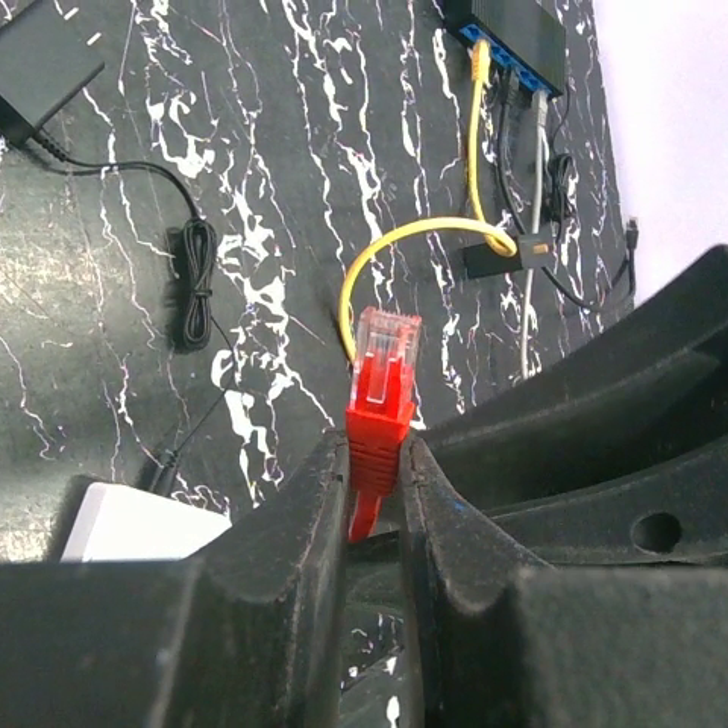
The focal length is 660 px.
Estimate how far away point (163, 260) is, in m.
0.330
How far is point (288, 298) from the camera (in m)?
0.386
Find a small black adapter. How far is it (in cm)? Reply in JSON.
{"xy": [31, 67], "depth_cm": 26.5}
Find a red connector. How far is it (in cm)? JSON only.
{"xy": [382, 408], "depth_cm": 13.6}
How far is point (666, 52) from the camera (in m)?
0.706
